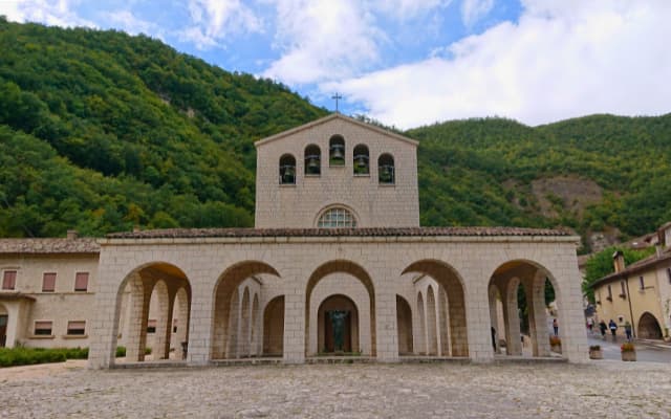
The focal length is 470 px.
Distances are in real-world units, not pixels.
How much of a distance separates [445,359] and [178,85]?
218 ft

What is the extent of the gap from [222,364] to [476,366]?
774cm

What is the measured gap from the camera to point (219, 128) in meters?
66.5

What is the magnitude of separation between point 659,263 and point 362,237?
968 inches

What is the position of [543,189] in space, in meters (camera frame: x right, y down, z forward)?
(35.21, -3.46, 78.94)

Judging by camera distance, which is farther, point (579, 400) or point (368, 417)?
point (579, 400)

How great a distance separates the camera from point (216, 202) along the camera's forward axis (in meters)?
49.7

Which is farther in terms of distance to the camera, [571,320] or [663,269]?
[663,269]

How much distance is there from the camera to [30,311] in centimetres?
2577

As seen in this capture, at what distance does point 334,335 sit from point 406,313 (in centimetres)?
392

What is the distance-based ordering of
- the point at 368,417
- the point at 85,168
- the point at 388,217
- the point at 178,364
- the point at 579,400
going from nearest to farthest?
the point at 368,417 → the point at 579,400 → the point at 178,364 → the point at 388,217 → the point at 85,168

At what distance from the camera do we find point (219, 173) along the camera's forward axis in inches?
2189

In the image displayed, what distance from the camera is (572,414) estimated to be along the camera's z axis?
648 centimetres

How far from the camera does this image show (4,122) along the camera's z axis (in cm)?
4669

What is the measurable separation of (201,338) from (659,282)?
29466mm

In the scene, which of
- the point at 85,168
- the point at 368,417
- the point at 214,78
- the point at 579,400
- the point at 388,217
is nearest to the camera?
the point at 368,417

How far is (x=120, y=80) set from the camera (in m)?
62.2

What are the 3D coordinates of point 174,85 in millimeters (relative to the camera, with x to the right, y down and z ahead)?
(-24424, -18855, 70812)

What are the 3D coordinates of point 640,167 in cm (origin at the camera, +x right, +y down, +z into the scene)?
(4643, -647, 7112)

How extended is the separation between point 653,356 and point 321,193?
1585cm

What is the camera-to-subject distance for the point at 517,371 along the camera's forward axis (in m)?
12.4

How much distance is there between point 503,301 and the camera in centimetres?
1917
